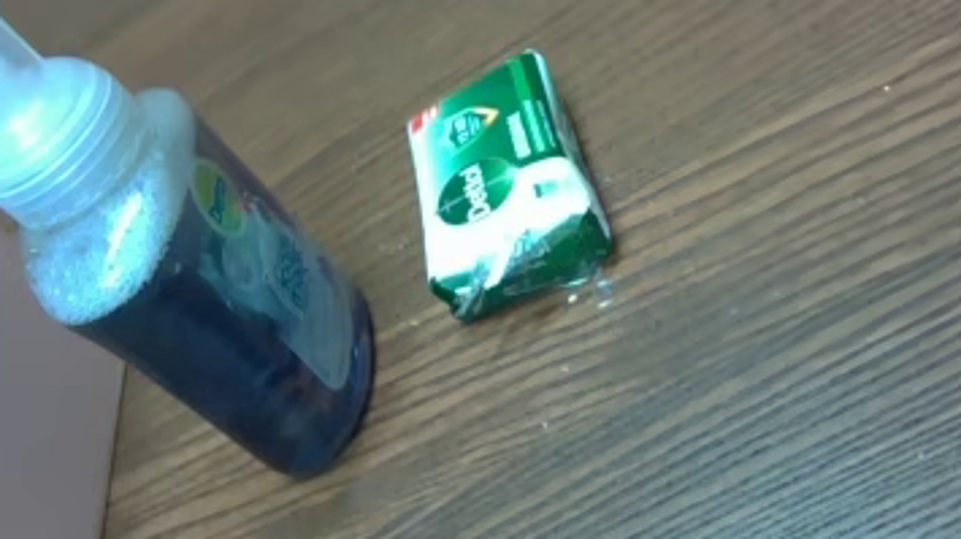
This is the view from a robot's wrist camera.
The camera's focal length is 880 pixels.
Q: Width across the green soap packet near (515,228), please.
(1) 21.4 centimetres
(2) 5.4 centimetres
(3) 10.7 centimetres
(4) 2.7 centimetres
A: (2)
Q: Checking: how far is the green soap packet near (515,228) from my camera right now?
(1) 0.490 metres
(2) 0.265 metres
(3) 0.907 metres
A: (2)
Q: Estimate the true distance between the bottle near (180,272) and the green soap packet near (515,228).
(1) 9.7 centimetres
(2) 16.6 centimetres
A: (1)
